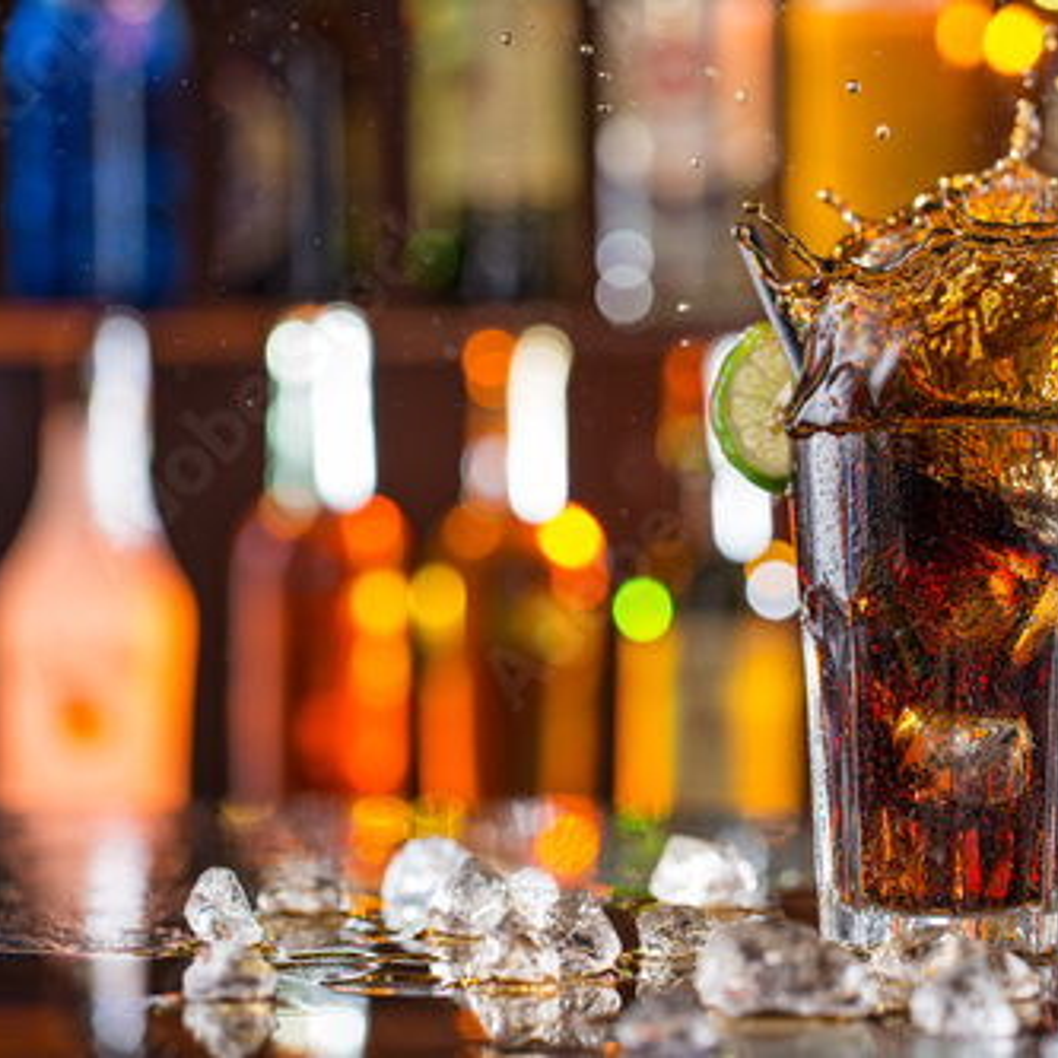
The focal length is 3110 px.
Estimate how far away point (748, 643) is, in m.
1.562
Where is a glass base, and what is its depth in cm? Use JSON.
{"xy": [973, 926], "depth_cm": 80.8}
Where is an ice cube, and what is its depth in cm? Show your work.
Location: (779, 973)
Opposite edges: (700, 961), (872, 986)
Size in pixels = sqrt((872 - 700)^2 + (986 - 961)^2) = 174 px
Actual size ≈ 4.0 cm
Distance = focal length * actual size / size in pixels = 3110 * 4.0 / 174 = 71.5 cm
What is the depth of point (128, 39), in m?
1.600
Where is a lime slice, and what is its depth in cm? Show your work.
Location: (754, 408)
Opposite edges: (751, 328), (760, 487)
Size in pixels = sqrt((760 - 751)^2 + (487 - 328)^2) = 159 px
Actual size ≈ 4.7 cm
Distance = focal length * actual size / size in pixels = 3110 * 4.7 / 159 = 91.9 cm
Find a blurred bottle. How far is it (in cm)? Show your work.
Location: (93, 614)
Opposite edges: (87, 811), (112, 316)
Size in pixels = sqrt((112 - 87)^2 + (811 - 316)^2) = 496 px
Actual size ≈ 26.2 cm
Distance = focal length * actual size / size in pixels = 3110 * 26.2 / 496 = 164.3 cm
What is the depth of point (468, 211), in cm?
156.9
